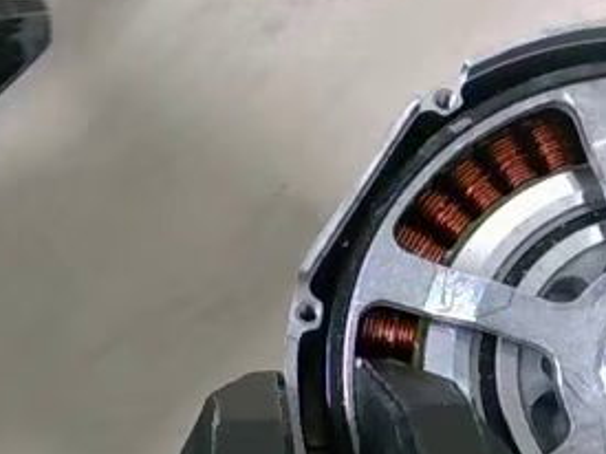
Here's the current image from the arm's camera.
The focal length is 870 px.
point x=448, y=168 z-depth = 10.3 cm
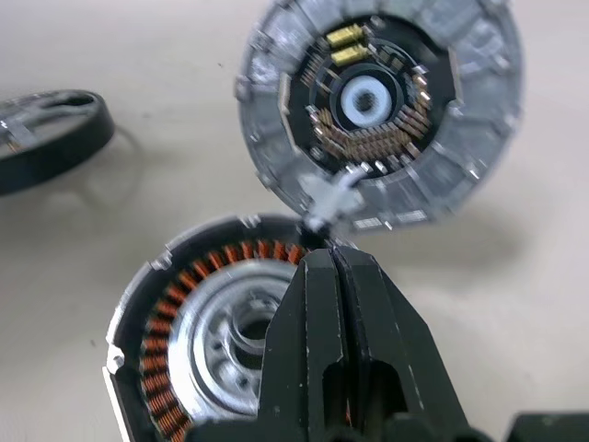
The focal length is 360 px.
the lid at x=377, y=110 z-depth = 12.2 cm
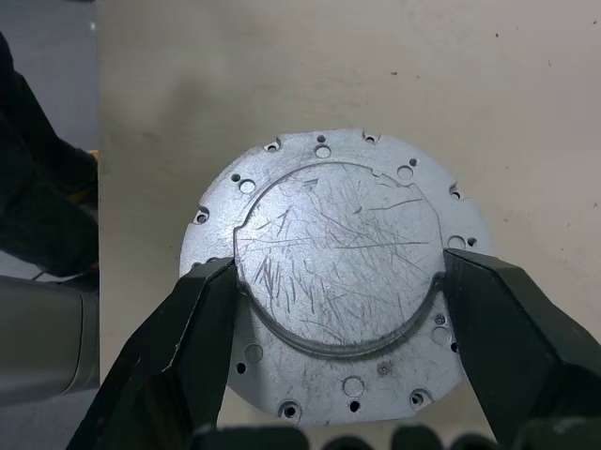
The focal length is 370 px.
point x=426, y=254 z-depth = 9.6 cm
